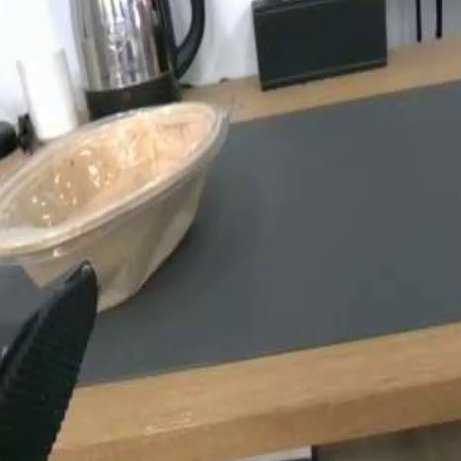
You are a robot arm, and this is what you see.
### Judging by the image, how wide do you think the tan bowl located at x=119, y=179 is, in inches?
About 4.9 in.

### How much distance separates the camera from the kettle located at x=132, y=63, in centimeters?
Roughly 71.2 cm from the viewpoint.

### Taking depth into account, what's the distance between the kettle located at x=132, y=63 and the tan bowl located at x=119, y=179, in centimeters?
My estimate is 34.4 cm.

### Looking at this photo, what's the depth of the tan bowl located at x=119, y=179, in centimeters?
The depth is 40.7 cm.

